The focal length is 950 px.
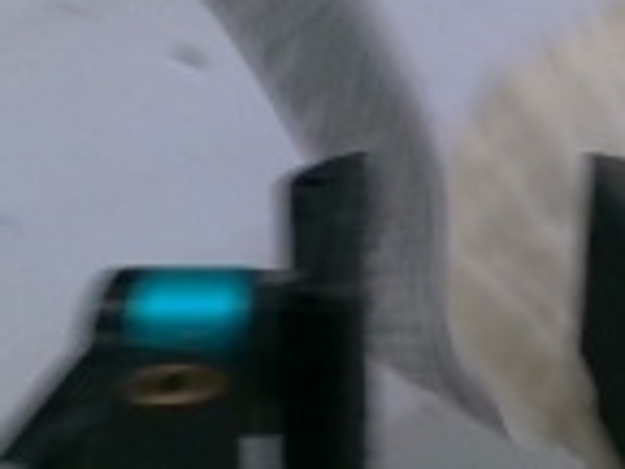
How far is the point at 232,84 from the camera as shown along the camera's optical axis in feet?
0.734

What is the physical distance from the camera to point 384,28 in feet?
0.768

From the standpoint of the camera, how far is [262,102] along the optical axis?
221mm

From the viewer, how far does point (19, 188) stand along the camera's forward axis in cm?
20.7

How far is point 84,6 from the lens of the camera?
0.777 ft

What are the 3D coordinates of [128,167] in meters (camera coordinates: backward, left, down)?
(-0.211, 0.040, -0.015)

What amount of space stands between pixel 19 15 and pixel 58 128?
0.038m

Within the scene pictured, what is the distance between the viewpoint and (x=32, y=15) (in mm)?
235

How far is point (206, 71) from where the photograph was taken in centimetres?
22.6

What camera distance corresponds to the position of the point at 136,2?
23.8cm

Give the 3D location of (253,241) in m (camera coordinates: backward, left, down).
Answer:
(-0.201, 0.012, 0.001)

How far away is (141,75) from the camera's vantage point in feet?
0.736

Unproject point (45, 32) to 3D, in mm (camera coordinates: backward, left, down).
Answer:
(-232, 64, -49)
